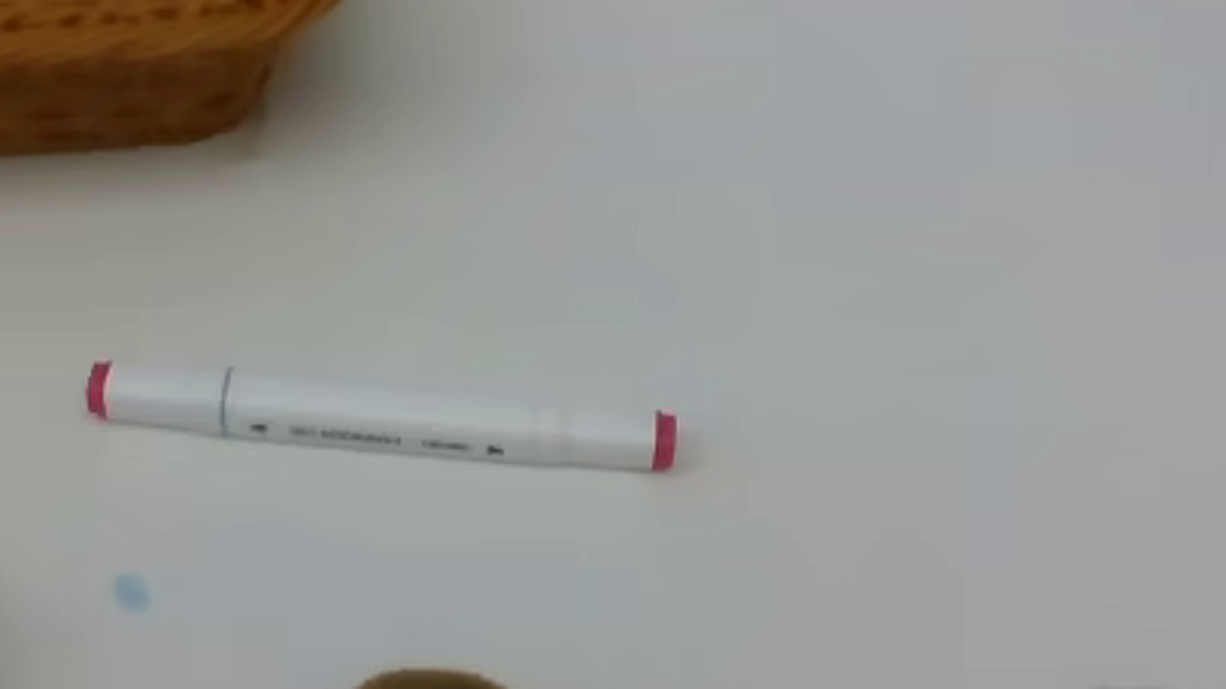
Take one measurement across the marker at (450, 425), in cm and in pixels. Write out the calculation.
True size ≈ 15.4 cm
Opposite edges: (86, 388), (675, 448)
Apparent size = √((675 - 86)² + (448 - 388)²) = 592 px
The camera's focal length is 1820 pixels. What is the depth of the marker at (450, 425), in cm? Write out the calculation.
Distance = focal length × true size / apparent size = 1820 × 15.4 / 592 = 47.3 cm
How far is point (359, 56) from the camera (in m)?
0.58
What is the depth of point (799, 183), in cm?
54.7
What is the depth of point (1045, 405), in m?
0.49
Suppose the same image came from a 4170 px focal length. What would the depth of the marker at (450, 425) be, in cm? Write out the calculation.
Distance = focal length × true size / apparent size = 4170 × 15.4 / 592 = 108.5 cm
